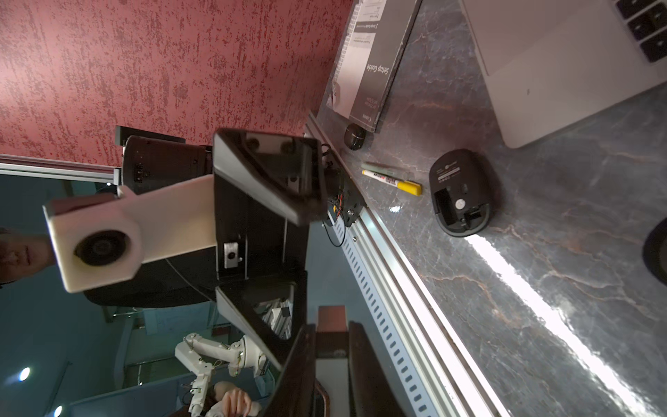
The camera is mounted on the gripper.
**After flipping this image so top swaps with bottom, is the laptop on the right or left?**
Right

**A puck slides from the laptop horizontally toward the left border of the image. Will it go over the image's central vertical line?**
Yes

